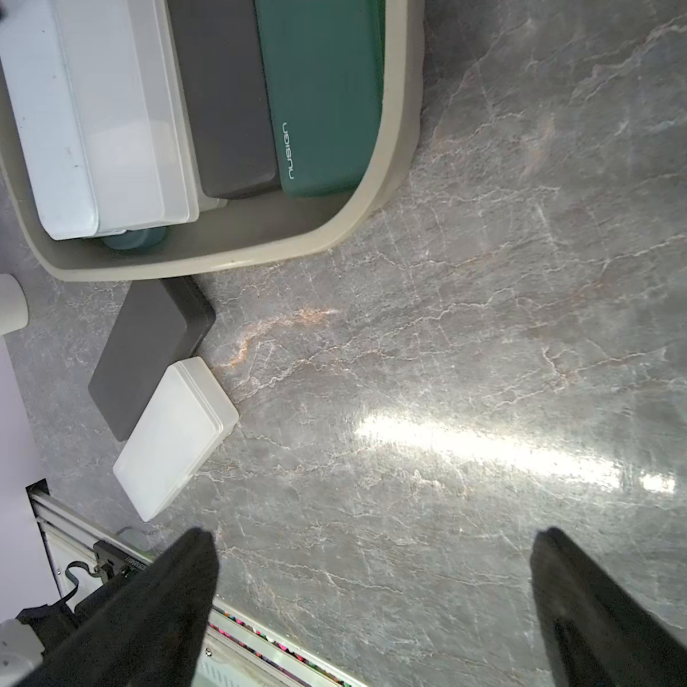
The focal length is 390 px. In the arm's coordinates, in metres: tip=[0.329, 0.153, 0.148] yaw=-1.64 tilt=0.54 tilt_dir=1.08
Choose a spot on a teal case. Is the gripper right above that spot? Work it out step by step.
Teal case: at (322, 46)
Spot straight below the gripper: (490, 376)
Gap right in the image ≈ -0.083 m
Gap up in the image ≈ 0.152 m
Image right, in the arm's axes = (cos(yaw), sin(yaw)) = (cos(-1.64), sin(-1.64)) = (-0.069, -0.998)
Image up, in the arm's axes = (-sin(yaw), cos(yaw)) = (0.998, -0.069)
Move = gap right × image right + gap up × image up = -0.083 × (-0.069, -0.998) + 0.152 × (0.998, -0.069) = (0.157, 0.072) m
Target = tip + move = (0.329, 0.153) + (0.157, 0.072) = (0.486, 0.225) m
Length of the move = √(0.157² + 0.072²) = 0.173 m
Lined up (within 0.02 m)? 0.173 ≥ 0.02, so no
